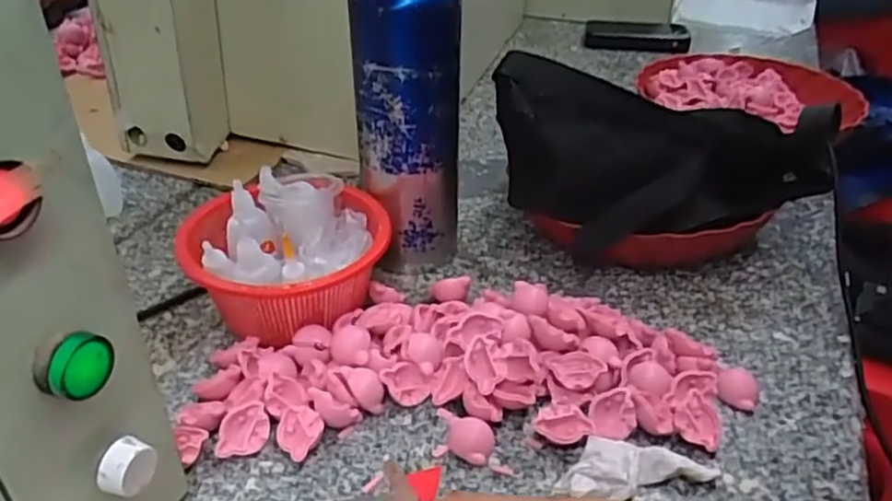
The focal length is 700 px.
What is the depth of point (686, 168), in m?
0.526
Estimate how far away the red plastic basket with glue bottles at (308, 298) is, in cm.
52.2
